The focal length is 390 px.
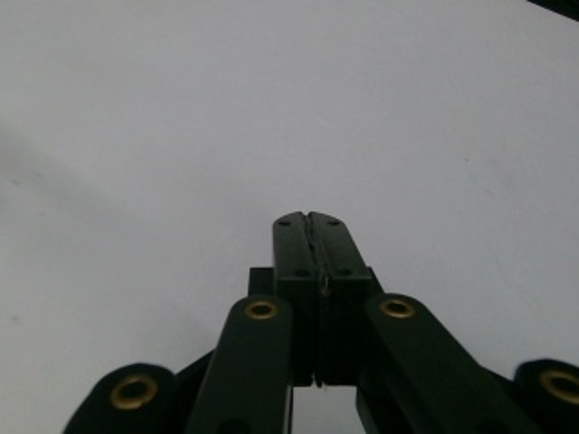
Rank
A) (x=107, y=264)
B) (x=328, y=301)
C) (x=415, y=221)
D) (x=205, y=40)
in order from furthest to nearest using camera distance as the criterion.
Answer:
(x=205, y=40) → (x=415, y=221) → (x=107, y=264) → (x=328, y=301)

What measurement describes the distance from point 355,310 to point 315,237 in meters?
0.02

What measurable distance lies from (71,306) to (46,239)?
3.4 cm

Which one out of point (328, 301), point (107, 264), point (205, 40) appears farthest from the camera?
point (205, 40)

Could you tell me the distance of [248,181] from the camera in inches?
7.20

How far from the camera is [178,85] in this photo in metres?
0.21

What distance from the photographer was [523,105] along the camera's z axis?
230 millimetres

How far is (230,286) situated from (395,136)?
115 millimetres

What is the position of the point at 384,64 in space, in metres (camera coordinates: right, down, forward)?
(0.056, -0.090, 0.233)

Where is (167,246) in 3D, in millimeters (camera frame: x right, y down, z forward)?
(-52, 13, 163)

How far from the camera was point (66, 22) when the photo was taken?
226mm

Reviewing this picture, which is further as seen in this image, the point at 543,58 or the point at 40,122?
the point at 543,58

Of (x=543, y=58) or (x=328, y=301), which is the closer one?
(x=328, y=301)

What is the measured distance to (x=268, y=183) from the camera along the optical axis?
0.18 metres

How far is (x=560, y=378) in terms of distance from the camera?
5.9 centimetres

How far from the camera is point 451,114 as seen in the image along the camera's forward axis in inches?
8.56

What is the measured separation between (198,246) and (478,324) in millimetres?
117

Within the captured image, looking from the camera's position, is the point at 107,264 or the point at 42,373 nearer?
the point at 42,373

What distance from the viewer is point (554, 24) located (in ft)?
0.90

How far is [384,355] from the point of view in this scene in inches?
2.44

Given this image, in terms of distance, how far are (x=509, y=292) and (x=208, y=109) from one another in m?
0.16

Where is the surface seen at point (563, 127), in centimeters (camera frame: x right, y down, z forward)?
(15.2, -5.0, 22.4)
